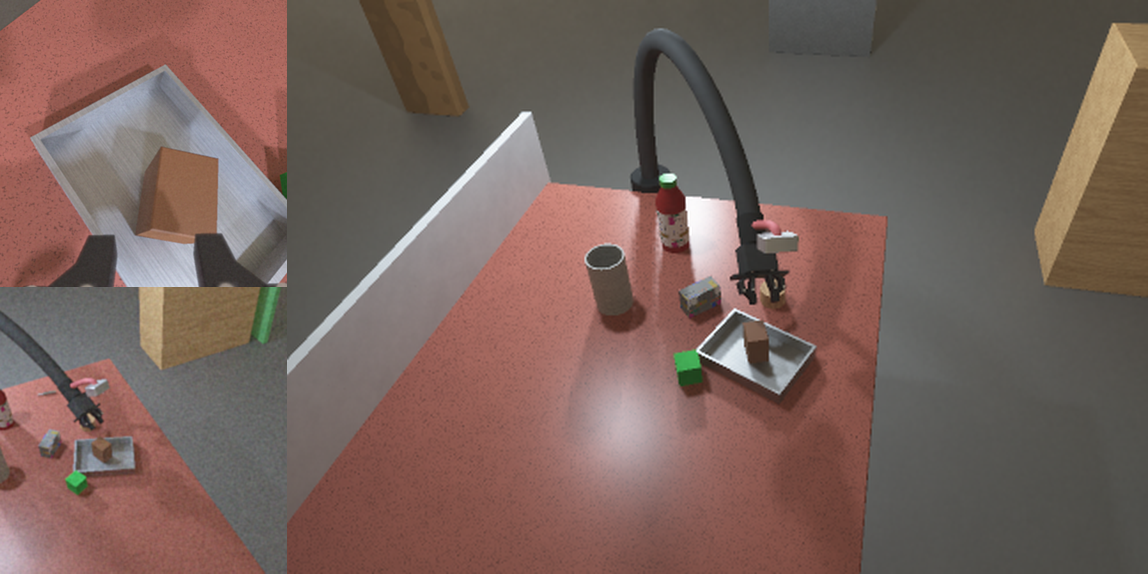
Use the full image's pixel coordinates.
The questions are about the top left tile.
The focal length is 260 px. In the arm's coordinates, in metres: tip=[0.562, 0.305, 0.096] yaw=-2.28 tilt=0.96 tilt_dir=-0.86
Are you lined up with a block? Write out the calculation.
Block: pixel (178, 197)
Where the gripper would land if lowered straight down: (127, 247)
Error right in the picture ≈ 0.019 m
Error up in the picture ≈ 0.022 m
Picture right, in the arm's axes = (cos(yaw), sin(yaw)) = (cos(-2.28), sin(-2.28)) = (-0.651, -0.759)
Picture up, in the arm's axes = (-sin(yaw), cos(yaw)) = (0.759, -0.651)
Move = error right × picture right + error up × picture up = 0.019 × (-0.651, -0.759) + 0.022 × (0.759, -0.651) = (0.004, -0.029) m
Target = tip + move = (0.562, 0.305) + (0.004, -0.029) = (0.566, 0.276) m
Length of the move = √(0.004² + (-0.029)²) = 0.029 m
Lined up (within 0.02 m)? 0.029 ≥ 0.02, so no
